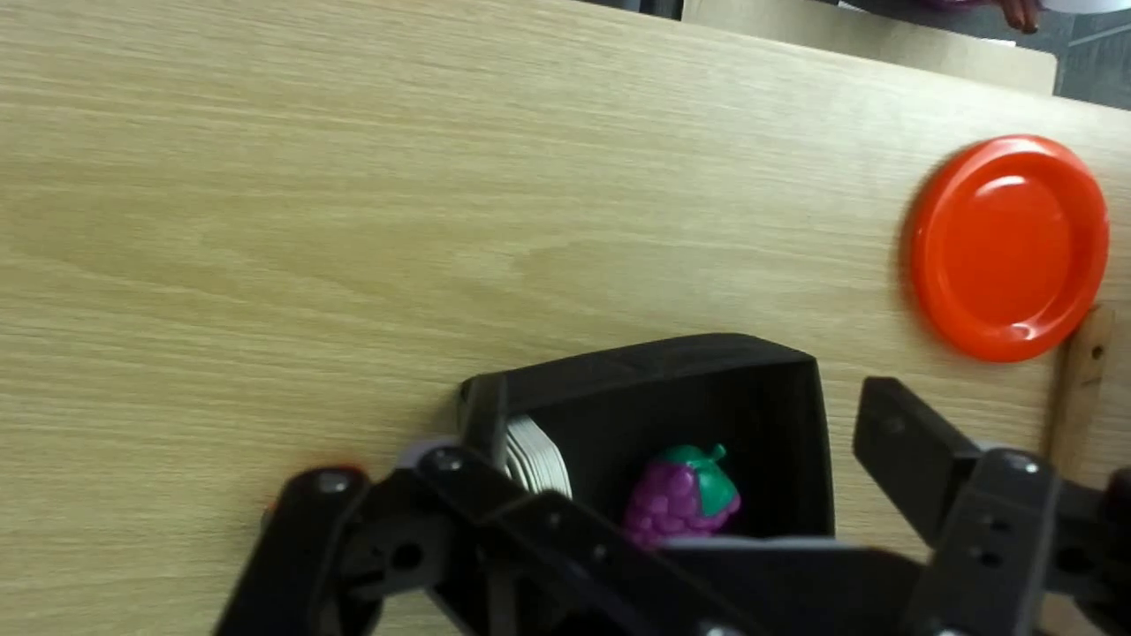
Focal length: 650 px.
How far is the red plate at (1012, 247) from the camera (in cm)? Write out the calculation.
Real size: about 13.4 cm
Edge pixels: (954, 350), (1057, 143)
Apparent size = sqrt((1057 - 954)^2 + (350 - 143)^2) = 231 px
Depth = focal length * real size / apparent size = 650 * 13.4 / 231 = 37.7 cm
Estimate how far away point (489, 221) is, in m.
0.33
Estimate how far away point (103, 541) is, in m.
0.31
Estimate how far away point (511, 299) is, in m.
0.33
